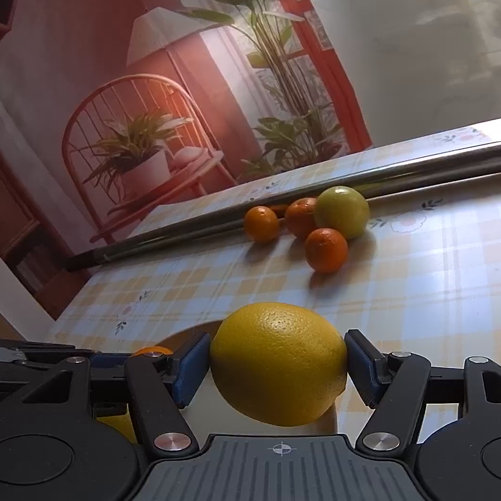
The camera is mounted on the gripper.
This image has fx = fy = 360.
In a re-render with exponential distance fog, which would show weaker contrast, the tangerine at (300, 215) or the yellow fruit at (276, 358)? the tangerine
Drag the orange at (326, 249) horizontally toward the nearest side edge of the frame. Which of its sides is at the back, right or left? left
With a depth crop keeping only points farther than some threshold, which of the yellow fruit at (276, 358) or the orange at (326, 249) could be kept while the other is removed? the orange
